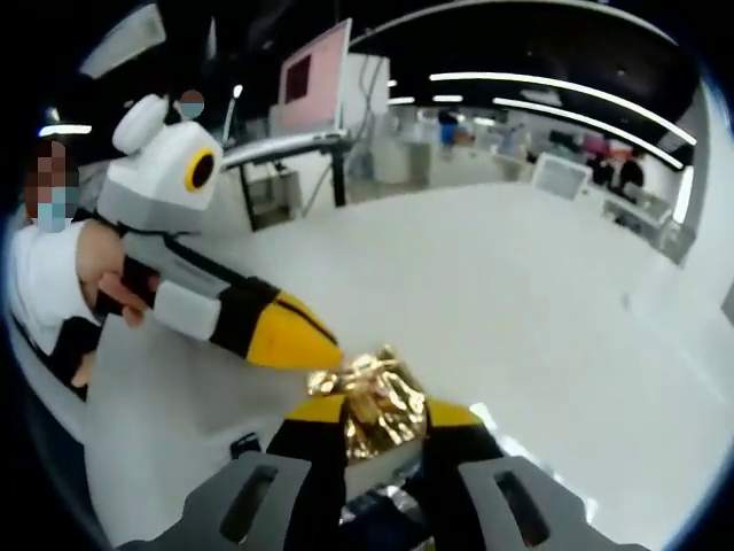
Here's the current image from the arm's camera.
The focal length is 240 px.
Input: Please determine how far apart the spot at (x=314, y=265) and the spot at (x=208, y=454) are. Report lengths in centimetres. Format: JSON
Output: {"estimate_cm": 20.4}
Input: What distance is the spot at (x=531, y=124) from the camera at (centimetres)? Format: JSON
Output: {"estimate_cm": 274.9}
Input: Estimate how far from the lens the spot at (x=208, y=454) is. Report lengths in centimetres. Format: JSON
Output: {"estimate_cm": 8.9}
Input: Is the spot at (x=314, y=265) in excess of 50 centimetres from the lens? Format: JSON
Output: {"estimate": false}
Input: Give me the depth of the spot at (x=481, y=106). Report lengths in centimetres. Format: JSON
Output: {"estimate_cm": 299.9}
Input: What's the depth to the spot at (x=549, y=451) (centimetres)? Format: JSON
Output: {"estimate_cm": 9.2}
